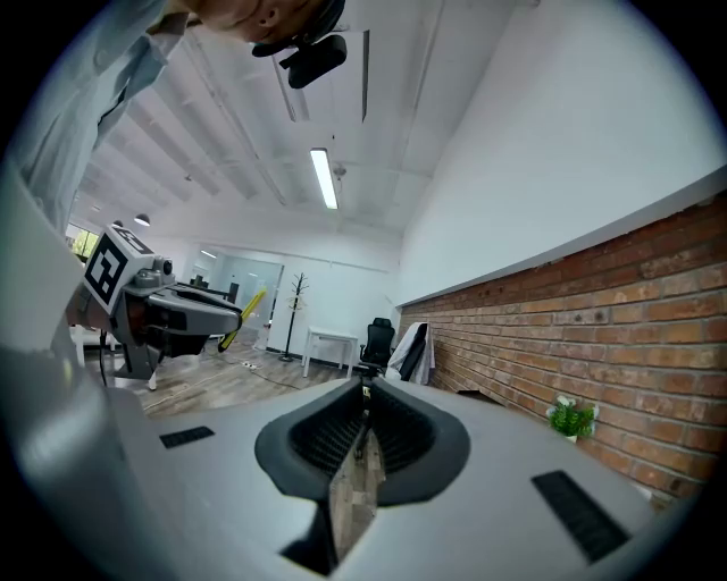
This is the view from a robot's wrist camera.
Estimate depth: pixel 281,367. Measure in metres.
Around 2.78 meters.
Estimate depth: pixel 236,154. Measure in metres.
Around 2.18 meters.
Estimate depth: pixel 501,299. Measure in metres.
Around 0.83 meters.
